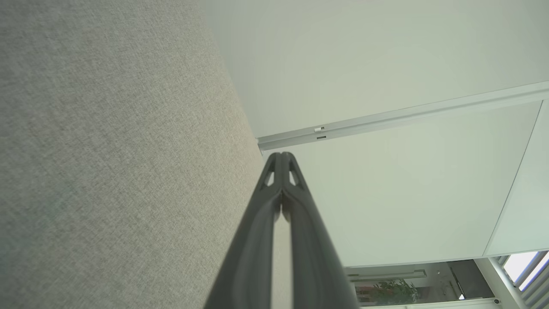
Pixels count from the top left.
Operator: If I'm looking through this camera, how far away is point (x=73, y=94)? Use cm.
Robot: 12.1
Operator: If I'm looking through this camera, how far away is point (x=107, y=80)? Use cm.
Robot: 14.4
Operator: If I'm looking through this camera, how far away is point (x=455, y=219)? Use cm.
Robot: 85.2
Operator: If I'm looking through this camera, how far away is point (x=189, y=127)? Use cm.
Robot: 22.1
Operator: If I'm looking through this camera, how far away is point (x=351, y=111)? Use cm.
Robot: 64.8
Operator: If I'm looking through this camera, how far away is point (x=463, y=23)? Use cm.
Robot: 47.0
